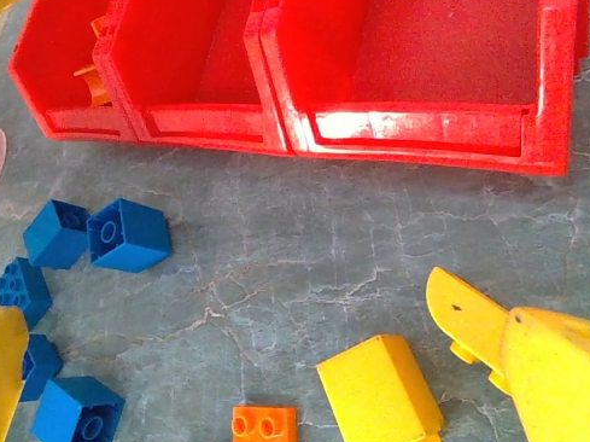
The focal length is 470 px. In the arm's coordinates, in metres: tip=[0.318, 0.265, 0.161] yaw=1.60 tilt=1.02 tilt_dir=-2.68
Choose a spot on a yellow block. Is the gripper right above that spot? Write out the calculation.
Yellow block: pixel (383, 403)
Where the gripper would land: (454, 350)
Gap right in the image ≈ -0.022 m
Gap up in the image ≈ -0.019 m
Image right, in the arm's axes = (cos(yaw), sin(yaw)) = (cos(1.60), sin(1.60)) = (-0.029, 1.000)
Image up, in the arm's axes = (-sin(yaw), cos(yaw)) = (-1.000, -0.029)
Move = gap right * image right + gap up * image up = -0.022 * (-0.029, 1.000) + (-0.019) * (-1.000, -0.029) = (0.020, -0.021) m
New position = tip + move = (0.318, 0.265) + (0.020, -0.021) = (0.338, 0.244) m
Distance to move = sqrt(0.020^2 + (-0.021)^2) = 0.029 m
Lined up (within 0.02 m)? 0.029 >= 0.02, so no
